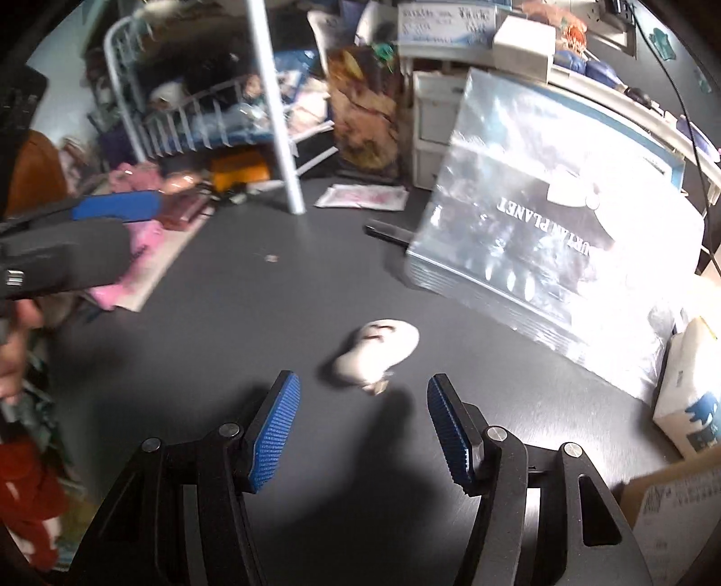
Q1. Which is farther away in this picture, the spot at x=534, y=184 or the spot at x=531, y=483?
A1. spot at x=534, y=184

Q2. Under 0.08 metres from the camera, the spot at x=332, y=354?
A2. No.

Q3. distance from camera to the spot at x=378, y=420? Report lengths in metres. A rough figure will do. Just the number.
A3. 0.13

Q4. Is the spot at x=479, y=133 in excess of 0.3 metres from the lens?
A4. No.

